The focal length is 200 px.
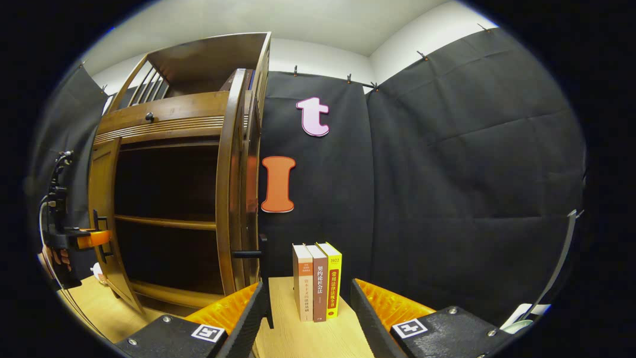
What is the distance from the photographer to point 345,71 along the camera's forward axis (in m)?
1.488

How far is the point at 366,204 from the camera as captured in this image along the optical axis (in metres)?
1.114

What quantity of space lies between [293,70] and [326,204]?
1.161 meters

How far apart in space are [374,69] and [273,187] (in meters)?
1.689

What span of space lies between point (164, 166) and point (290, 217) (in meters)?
0.740

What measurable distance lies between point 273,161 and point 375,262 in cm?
90.7

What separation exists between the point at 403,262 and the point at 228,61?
146.6cm

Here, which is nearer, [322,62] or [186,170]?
[186,170]

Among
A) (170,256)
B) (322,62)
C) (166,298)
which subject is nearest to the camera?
(166,298)

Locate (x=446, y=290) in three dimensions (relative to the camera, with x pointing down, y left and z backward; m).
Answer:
(0.543, -0.598, -0.563)

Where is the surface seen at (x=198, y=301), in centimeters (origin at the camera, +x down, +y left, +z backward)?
(42.1, 36.6, -38.2)

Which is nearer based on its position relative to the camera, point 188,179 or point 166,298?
point 166,298

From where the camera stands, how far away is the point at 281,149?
1.037 meters

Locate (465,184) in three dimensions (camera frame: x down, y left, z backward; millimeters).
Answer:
(10, -624, -623)

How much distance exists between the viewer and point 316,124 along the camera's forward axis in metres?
1.120

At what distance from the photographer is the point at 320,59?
143.6 cm

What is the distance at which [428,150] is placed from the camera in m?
0.825

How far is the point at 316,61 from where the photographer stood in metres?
1.416

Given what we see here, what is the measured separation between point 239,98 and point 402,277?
1087 millimetres

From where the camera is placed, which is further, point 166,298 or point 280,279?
point 280,279

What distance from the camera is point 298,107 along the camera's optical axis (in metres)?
1.105

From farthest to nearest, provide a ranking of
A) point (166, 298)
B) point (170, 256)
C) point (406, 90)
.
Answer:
point (406, 90) → point (170, 256) → point (166, 298)

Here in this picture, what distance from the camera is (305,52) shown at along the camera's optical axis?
4.631 ft
